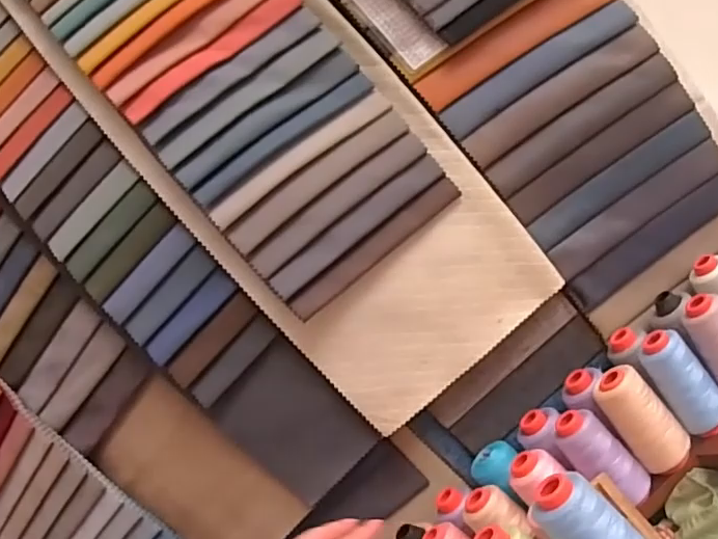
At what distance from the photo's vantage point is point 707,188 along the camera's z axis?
0.574 m

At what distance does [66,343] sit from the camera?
577 mm

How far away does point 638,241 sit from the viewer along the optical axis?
0.583 meters

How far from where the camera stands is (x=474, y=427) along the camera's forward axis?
621 millimetres

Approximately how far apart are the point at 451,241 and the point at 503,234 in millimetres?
48

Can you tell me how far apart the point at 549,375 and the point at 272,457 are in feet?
0.938

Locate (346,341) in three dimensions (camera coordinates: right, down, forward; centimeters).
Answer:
(-1.1, 6.2, 55.5)

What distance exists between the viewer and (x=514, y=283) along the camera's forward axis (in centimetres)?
56.9

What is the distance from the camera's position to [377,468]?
24.25 inches

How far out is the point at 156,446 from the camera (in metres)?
0.593

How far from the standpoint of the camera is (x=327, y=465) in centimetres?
58.8

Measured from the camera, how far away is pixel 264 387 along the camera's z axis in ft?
1.885

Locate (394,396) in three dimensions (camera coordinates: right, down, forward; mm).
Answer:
(32, 115, 571)

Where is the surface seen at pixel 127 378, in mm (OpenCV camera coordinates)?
(-224, 94, 580)
